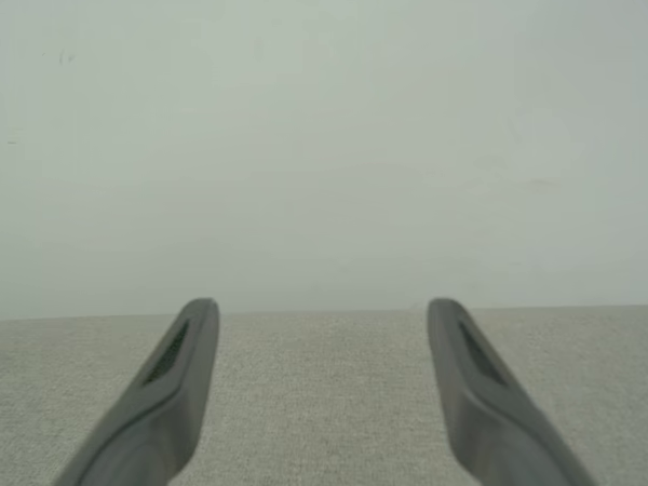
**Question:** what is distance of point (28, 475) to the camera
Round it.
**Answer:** Roughly 0.29 meters.

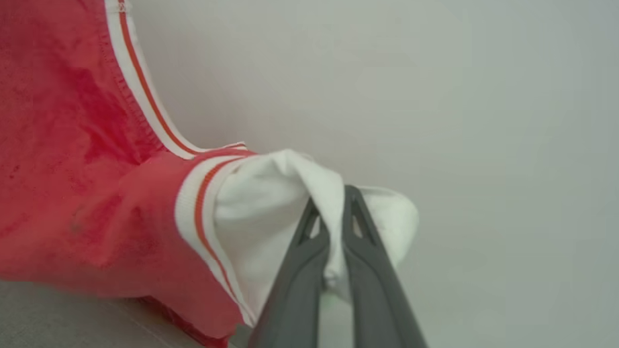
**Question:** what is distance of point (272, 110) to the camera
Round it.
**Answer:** Roughly 0.29 meters.

